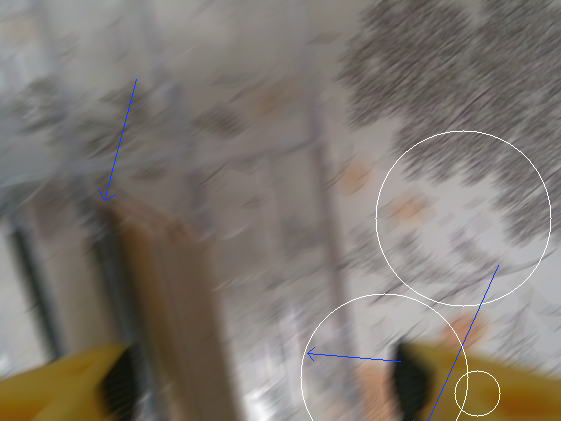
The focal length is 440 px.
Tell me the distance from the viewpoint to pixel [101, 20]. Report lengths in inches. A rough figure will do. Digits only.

6

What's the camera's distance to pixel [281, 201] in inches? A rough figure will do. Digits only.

7

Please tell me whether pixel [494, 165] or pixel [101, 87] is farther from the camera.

pixel [494, 165]

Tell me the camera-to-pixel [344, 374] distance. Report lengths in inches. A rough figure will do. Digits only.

8

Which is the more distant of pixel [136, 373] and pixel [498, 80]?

pixel [498, 80]

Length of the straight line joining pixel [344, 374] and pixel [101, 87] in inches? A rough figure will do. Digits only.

6

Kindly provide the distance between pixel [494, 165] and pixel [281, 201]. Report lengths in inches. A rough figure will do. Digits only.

4

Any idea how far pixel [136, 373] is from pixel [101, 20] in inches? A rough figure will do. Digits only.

5

